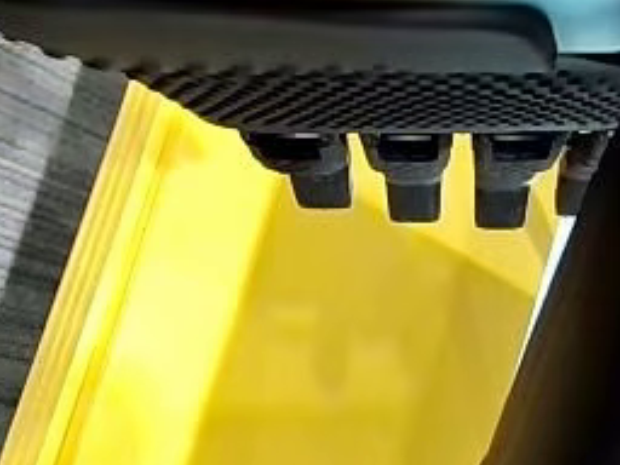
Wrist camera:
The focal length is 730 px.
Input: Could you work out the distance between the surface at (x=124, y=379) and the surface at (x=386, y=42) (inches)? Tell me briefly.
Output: My estimate is 16.1in.
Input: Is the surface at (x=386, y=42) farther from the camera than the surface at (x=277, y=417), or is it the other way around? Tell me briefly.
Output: The surface at (x=277, y=417) is the more distant one.
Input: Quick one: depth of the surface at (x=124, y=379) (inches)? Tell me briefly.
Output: About 17.5in.
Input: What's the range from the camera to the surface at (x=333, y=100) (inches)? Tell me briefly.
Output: It's roughly 3.5in from the lens.
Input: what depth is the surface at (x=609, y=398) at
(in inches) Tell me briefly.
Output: I'd estimate 1.8in.
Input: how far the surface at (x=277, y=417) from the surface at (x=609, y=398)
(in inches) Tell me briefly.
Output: About 17.7in.
